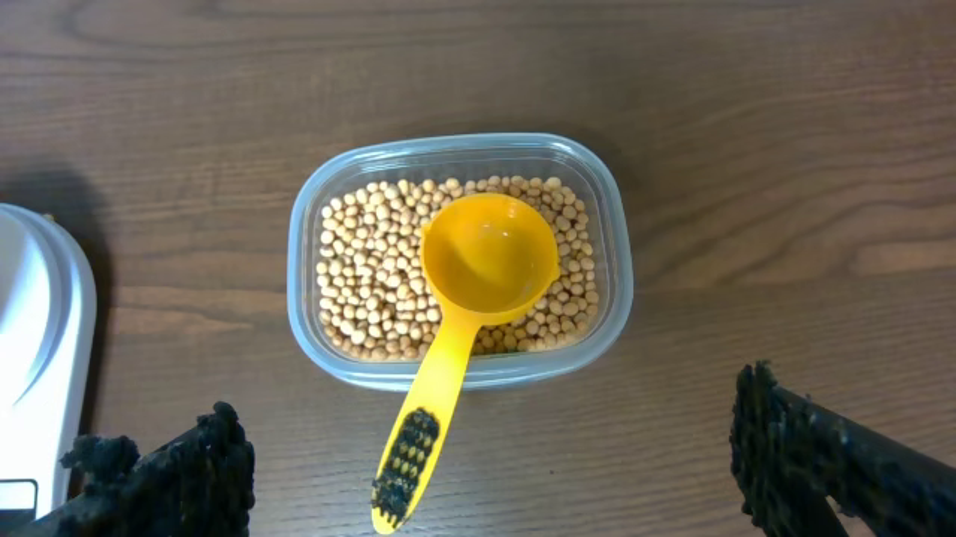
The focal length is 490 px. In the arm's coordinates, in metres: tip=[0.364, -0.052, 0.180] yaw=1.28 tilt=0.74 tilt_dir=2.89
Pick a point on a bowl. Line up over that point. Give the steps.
Bowl: pixel (469, 157)
Spot straight below the gripper: (484, 428)
Offset right in the picture ≈ -0.007 m
Offset up in the picture ≈ 0.132 m
Picture right, in the arm's axes = (cos(yaw), sin(yaw)) = (cos(1.28), sin(1.28)) = (0.287, 0.958)
Picture up, in the arm's axes = (-sin(yaw), cos(yaw)) = (-0.958, 0.287)
Move = offset right * picture right + offset up * picture up = -0.007 * (0.287, 0.958) + 0.132 * (-0.958, 0.287) = (-0.128, 0.031) m
Goal = tip + move = (0.364, -0.052) + (-0.128, 0.031) = (0.236, -0.021) m
Length of the move = sqrt((-0.128)^2 + 0.031^2) = 0.132 m
Already lined up (within 0.02 m)? 0.132 >= 0.02, so no
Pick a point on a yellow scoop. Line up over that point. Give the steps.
Yellow scoop: pixel (489, 246)
Spot straight below the gripper: (484, 428)
Offset right in the picture ≈ 0.003 m
Offset up in the picture ≈ 0.088 m
Picture right, in the arm's axes = (cos(yaw), sin(yaw)) = (cos(1.28), sin(1.28)) = (0.287, 0.958)
Picture up, in the arm's axes = (-sin(yaw), cos(yaw)) = (-0.958, 0.287)
Move = offset right * picture right + offset up * picture up = 0.003 * (0.287, 0.958) + 0.088 * (-0.958, 0.287) = (-0.083, 0.028) m
Goal = tip + move = (0.364, -0.052) + (-0.083, 0.028) = (0.281, -0.024) m
Length of the move = sqrt((-0.083)^2 + 0.028^2) = 0.088 m
Already lined up (within 0.02 m)? 0.088 >= 0.02, so no
